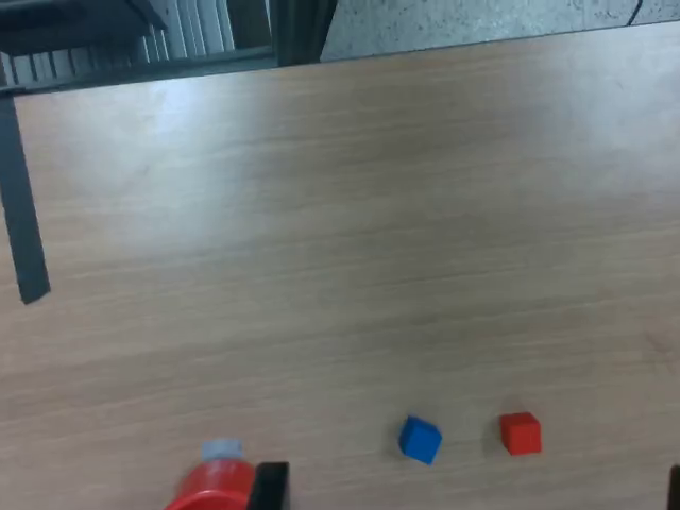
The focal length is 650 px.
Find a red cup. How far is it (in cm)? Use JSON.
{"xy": [218, 483], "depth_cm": 48.2}
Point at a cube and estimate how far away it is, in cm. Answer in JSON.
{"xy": [421, 438], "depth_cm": 52.8}
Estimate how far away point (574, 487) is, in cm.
57.0
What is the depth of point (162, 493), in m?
0.538
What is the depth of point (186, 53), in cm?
101.9
